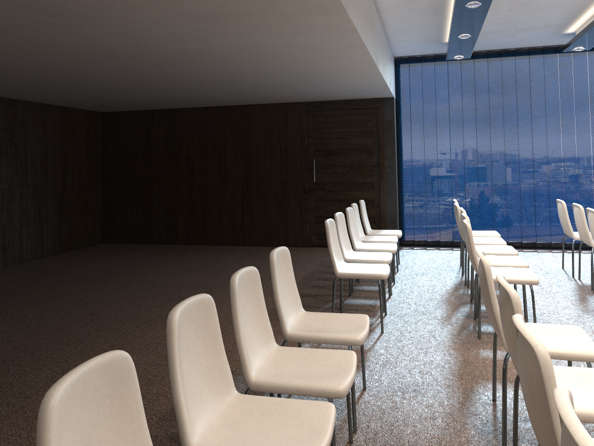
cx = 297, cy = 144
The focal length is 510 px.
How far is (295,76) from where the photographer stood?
6.14m

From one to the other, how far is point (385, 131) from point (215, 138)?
2983 mm

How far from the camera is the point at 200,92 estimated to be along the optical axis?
24.1ft

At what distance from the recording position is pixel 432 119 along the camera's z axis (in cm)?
834

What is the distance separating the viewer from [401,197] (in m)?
8.40

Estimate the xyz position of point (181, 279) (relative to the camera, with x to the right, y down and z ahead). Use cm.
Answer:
(-144, 168, 634)

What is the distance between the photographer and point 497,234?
6.30 m

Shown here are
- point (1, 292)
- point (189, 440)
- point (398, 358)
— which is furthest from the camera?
point (1, 292)

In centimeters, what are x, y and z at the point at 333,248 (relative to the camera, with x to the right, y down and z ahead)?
(34, 95, 463)

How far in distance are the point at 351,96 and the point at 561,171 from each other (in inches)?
135

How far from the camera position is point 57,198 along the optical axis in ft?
27.6

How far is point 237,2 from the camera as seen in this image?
10.9ft

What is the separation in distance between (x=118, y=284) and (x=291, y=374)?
14.6ft

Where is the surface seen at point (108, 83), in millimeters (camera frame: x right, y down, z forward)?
(-2359, -764, 6370)

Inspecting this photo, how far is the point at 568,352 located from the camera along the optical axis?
2.45 metres

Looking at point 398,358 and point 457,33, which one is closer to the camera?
point 398,358

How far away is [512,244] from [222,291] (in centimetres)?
478

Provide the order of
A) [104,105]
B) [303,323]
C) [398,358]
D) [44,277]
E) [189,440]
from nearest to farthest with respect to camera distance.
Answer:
[189,440]
[303,323]
[398,358]
[44,277]
[104,105]

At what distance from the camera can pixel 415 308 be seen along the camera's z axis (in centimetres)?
485

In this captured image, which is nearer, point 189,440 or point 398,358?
point 189,440

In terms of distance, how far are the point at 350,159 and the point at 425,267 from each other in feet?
7.66

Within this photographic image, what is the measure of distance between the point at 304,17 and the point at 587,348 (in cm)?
265

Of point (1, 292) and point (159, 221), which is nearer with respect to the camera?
point (1, 292)
